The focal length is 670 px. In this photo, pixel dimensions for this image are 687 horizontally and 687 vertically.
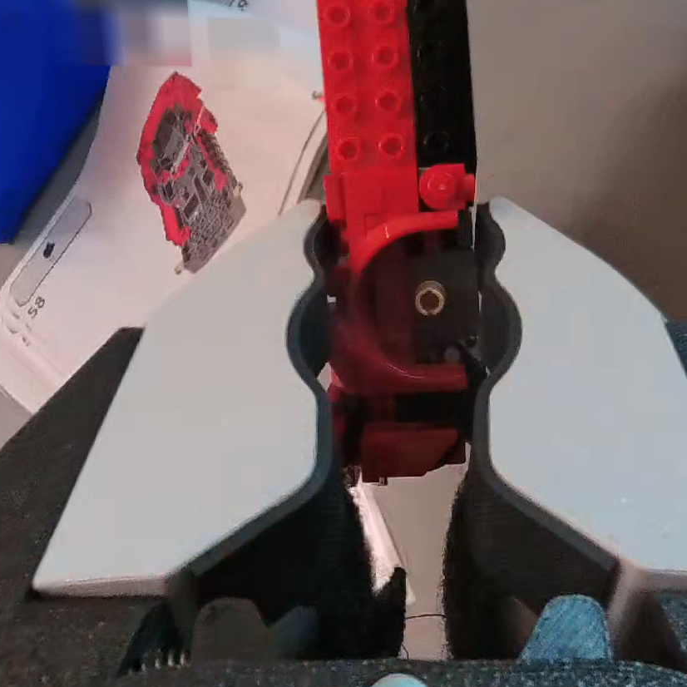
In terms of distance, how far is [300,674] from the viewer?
5.7 centimetres

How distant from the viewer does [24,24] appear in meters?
0.28

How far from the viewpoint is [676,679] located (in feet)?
0.18

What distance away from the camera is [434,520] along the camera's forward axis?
0.21 metres
